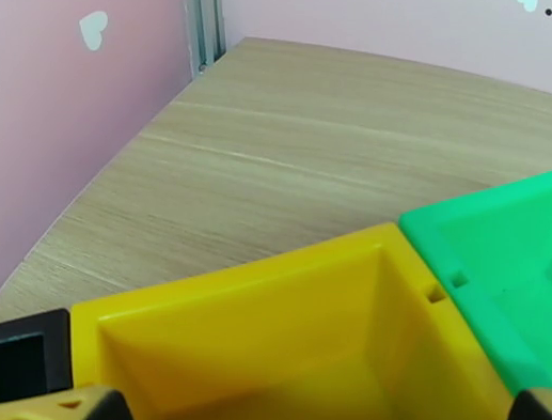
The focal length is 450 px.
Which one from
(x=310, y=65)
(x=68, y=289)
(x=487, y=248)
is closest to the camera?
(x=487, y=248)

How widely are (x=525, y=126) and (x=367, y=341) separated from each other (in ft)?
0.863

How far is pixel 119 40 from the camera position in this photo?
0.379m

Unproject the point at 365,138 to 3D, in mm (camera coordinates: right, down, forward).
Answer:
(67, -54, 333)

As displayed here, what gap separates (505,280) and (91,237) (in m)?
0.246

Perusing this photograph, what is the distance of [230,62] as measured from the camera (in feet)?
1.447

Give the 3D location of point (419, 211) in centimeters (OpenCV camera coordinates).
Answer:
(5.3, 0.1, 16.1)

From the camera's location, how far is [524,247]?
0.189 meters

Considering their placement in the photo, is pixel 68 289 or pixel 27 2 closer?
pixel 68 289

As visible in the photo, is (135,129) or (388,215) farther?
(135,129)

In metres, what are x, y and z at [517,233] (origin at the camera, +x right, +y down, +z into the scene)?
(0.106, 0.011, 0.178)

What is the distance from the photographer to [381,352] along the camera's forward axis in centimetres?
17.7

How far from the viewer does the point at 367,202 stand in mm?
282

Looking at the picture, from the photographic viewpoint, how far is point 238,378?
180 mm

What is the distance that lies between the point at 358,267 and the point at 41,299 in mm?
193

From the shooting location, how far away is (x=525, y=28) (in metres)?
0.357

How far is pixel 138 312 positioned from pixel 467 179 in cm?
24.2

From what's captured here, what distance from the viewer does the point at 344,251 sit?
152 millimetres

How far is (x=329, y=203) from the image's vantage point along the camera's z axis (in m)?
0.284

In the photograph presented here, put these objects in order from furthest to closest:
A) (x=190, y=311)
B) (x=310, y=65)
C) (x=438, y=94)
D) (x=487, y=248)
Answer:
(x=310, y=65)
(x=438, y=94)
(x=487, y=248)
(x=190, y=311)

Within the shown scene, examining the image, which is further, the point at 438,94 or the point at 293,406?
the point at 438,94

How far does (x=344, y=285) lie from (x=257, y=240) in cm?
11.1

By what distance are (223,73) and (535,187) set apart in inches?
12.86
